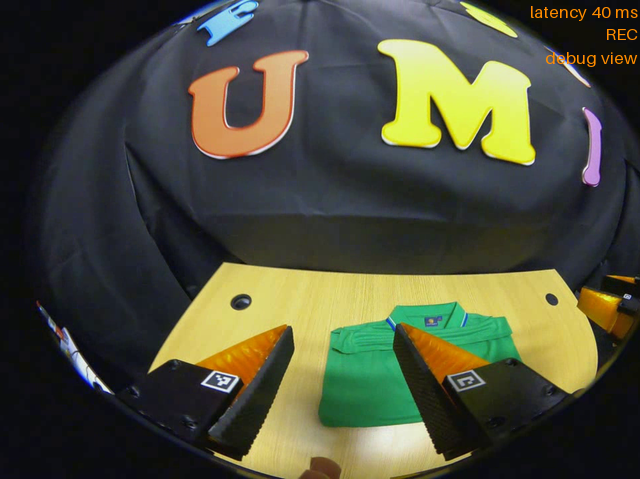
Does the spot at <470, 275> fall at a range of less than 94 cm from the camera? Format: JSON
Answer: {"result": true}
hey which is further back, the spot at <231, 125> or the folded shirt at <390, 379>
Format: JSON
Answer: {"result": "spot at <231, 125>"}
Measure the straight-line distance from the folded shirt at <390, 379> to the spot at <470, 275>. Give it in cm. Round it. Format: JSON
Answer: {"result_cm": 37}
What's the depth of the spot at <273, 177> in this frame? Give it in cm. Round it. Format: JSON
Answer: {"result_cm": 41}
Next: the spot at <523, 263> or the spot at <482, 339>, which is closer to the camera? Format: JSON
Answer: {"result": "spot at <482, 339>"}
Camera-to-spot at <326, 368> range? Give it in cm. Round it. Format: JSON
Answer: {"result_cm": 31}
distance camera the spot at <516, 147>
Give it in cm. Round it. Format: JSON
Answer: {"result_cm": 25}
